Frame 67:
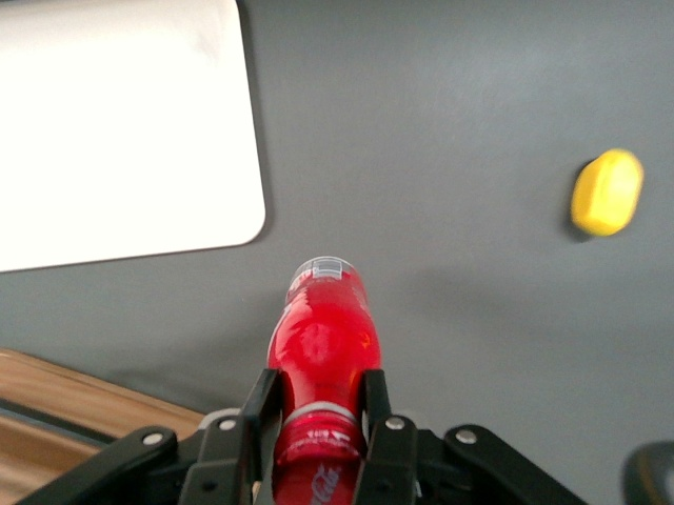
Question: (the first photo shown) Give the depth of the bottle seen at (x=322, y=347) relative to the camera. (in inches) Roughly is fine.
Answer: The range from the camera to the bottle seen at (x=322, y=347) is 6 in.

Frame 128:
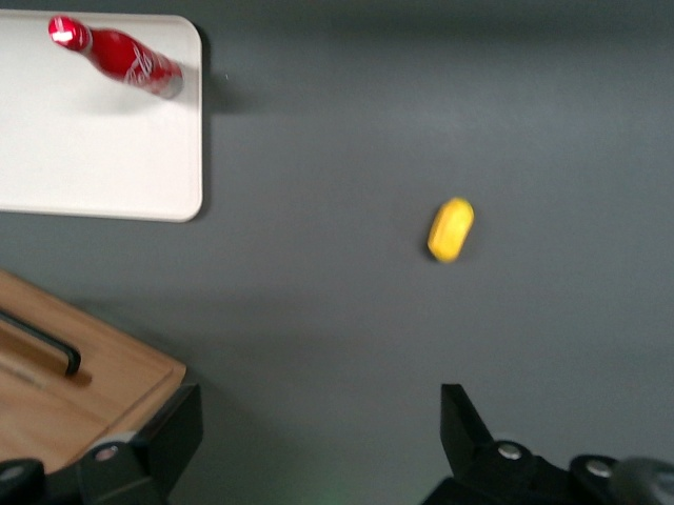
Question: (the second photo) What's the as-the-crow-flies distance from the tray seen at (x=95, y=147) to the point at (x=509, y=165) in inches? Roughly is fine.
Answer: The 3D distance between the tray seen at (x=95, y=147) and the point at (x=509, y=165) comes to 22 in.

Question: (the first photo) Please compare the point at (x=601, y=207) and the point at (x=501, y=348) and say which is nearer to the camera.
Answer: Of the point at (x=601, y=207) and the point at (x=501, y=348), the camera is closer to the point at (x=601, y=207).

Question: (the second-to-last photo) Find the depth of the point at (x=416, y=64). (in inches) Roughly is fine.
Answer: Judging by eye, the point at (x=416, y=64) is 17 in from the camera.

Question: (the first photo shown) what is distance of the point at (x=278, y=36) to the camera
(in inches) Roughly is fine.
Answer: Judging by eye, the point at (x=278, y=36) is 17 in from the camera.

